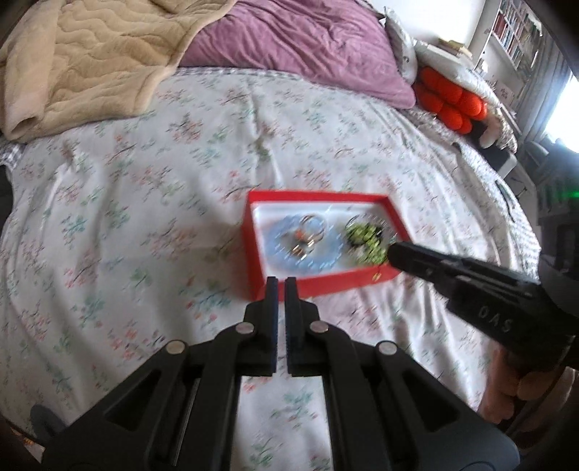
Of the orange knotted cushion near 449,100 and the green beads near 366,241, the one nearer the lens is the green beads.
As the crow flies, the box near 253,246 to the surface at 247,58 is 52 cm.
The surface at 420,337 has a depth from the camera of 21 cm.
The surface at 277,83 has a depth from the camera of 40 cm.
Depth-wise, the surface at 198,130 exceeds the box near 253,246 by 12 cm.
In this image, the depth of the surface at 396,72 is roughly 59 cm.
